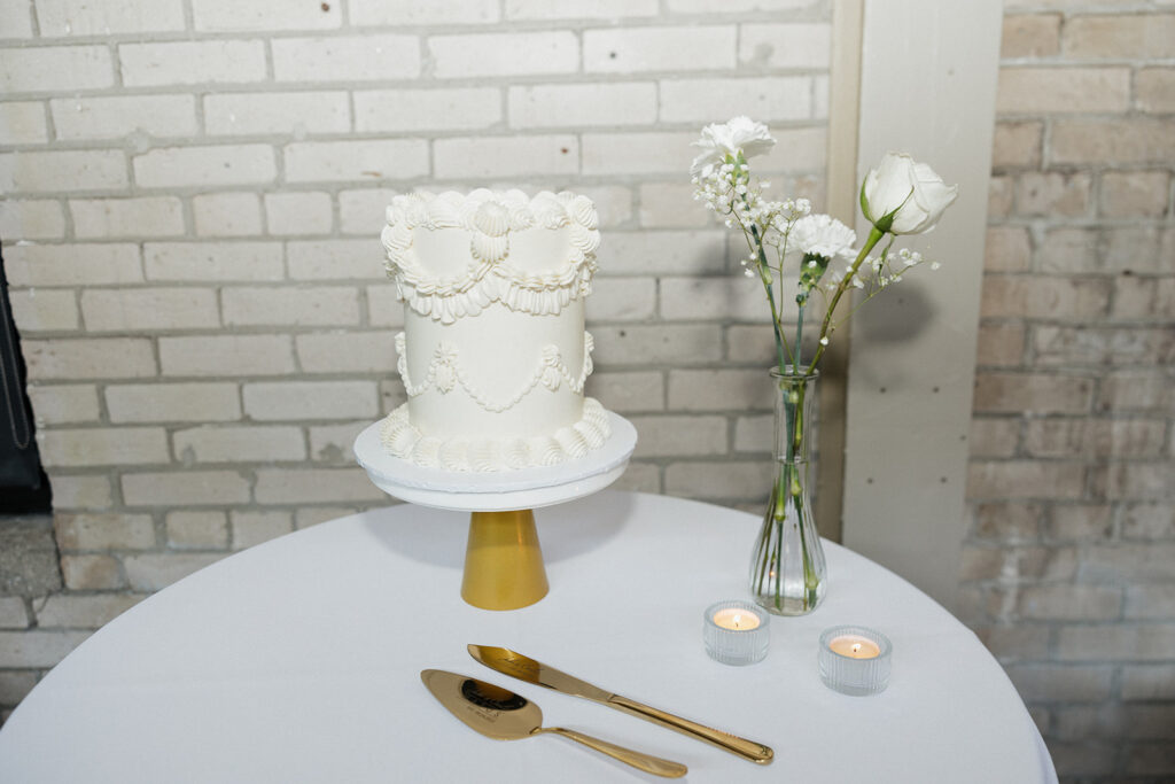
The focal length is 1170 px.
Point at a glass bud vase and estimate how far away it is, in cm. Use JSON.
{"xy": [791, 509], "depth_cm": 98.7}
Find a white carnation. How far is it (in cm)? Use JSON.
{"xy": [730, 142], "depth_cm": 96.2}
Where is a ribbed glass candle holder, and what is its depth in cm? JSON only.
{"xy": [854, 659], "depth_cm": 85.6}
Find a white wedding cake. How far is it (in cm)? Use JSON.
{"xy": [493, 328], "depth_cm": 94.6}
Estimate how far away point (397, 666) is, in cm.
91.3
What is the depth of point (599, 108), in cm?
132.2
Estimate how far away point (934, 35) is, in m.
1.295
